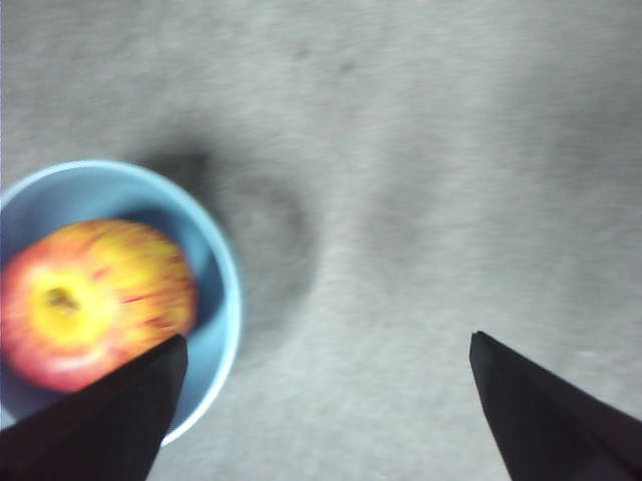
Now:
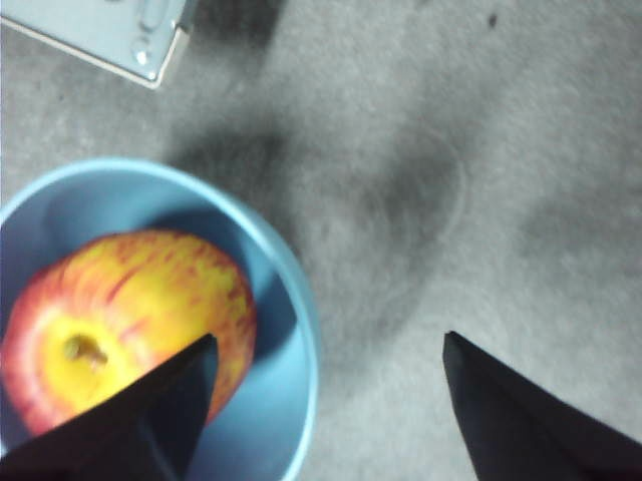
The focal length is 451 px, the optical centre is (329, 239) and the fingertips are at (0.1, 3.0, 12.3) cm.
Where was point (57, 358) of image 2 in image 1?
[41, 305]
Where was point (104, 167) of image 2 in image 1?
[81, 167]
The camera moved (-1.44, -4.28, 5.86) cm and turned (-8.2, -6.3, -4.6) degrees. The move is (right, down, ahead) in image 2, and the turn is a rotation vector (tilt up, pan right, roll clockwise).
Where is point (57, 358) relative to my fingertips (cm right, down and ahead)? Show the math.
Match in image 1: (41, 305)
Lens distortion: small
Corrected for the turn = (41, 305) rotated by (8.2, 6.3, 4.6) degrees = (107, 218)
Shift in y = 218 - 358 = -140 px
Pixels from centre = 218 - 239 = -21 px
Depth = (focal length * move down - pixels from centre * move ahead) / shift = (451 * (-4.28) - (-21) * 5.86) / (-140) = (-1930.28 - (-123.06)) / (-140) = -1807.22 / (-140) = 12.9 cm
Right of the camera = (x - centre x) * depth / focal length = (57 - 329) * 12.9 / 451 = -7.8 cm
Down from the camera = (y - centre y) * depth / focal length = (358 - 239) * 12.9 / 451 = 3.4 cm
Offset = (right, down, depth) - fingertips = (-7.8, 3.4, 12.9) - (0.1, 3.0, 12.3) = (-7.9, 0.4, 0.6) cm
Between the fingers? no
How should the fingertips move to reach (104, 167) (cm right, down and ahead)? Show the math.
Match in image 1: (81, 167)
Lens distortion: small
Corrected for the turn = (81, 167) rotated by (8.2, 6.3, 4.6) degrees = (144, 87)
Shift in y = 87 - 167 = -80 px
Pixels from centre = 87 - 239 = -152 px
Depth = (focal length * move down - pixels from centre * move ahead) / shift = (451 * (-4.28) - (-152) * 5.86) / (-80) = (-1930.28 - (-890.72)) / (-80) = -1039.56 / (-80) = 13.0 cm
Right of the camera = (x - centre x) * depth / focal length = (104 - 329) * 13.0 / 451 = -6.5 cm
Down from the camera = (y - centre y) * depth / focal length = (167 - 239) * 13.0 / 451 = -2.1 cm
Offset = (right, down, depth) - fingertips = (-6.5, -2.1, 13.0) - (0.1, 3.0, 12.3) = (-6.6, -5.1, 0.7) cm
Between the fingers? no
